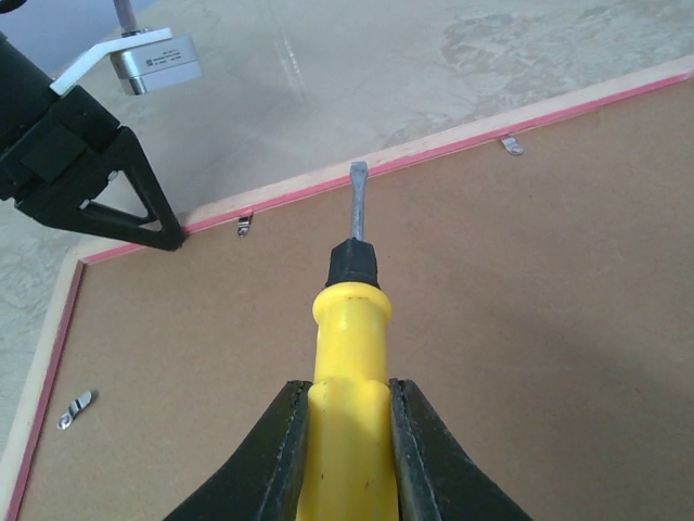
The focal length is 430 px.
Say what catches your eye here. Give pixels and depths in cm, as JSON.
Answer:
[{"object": "screwdriver", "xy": [347, 315], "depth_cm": 9.2}]

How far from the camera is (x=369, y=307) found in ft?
0.31

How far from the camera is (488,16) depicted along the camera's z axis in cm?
36.2

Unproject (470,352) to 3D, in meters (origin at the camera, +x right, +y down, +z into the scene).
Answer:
(0.057, 0.044, 0.197)

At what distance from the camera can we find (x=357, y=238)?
0.12 m

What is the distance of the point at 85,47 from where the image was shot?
22.73 inches

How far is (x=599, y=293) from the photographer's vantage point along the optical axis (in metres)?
0.20

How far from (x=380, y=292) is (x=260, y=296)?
0.15m

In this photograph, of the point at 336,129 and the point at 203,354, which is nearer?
the point at 203,354

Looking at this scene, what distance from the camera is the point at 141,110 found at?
42.2cm

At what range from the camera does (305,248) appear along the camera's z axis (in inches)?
9.94

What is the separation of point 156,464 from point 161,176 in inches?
9.10

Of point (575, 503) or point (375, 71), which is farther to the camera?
point (375, 71)

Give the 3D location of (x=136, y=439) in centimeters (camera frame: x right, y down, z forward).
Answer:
(-10.6, 9.1, 21.2)

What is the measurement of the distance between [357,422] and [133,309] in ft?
0.74

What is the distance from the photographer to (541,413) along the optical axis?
176mm

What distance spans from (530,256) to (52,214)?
9.73 inches

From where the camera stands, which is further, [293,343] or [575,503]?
[293,343]
